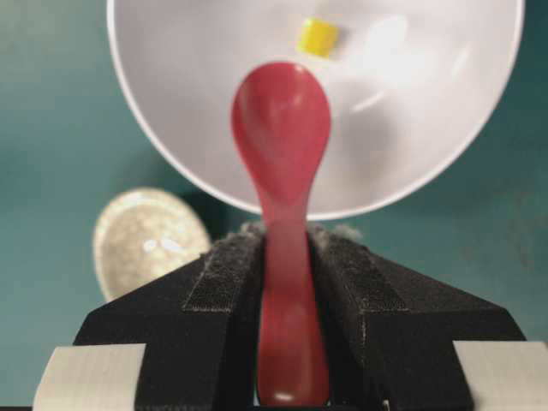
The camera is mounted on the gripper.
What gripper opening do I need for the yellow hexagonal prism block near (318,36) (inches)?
0.7
